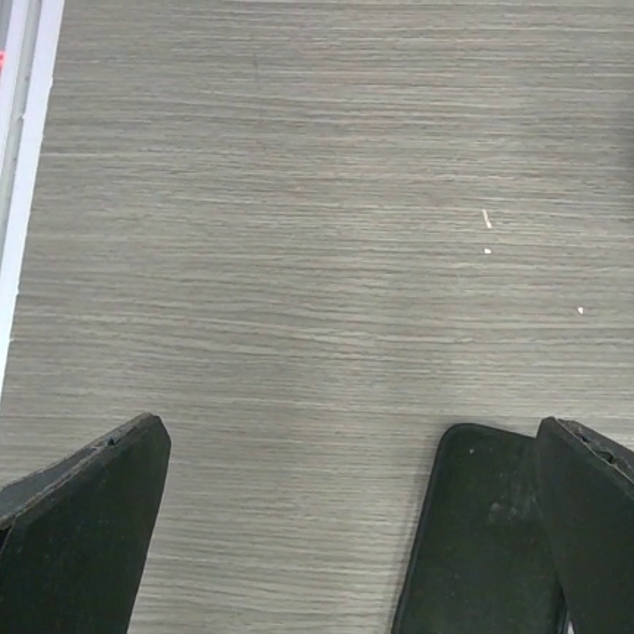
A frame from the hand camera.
Input: 2 in forward along the gripper axis — would that still leave it short of the black case near (x=483, y=571)?
Output: no
Input: Left/right offset of the black case near (x=483, y=571) with respect to the end effector (inches)? Positive means right.
Output: +2.2
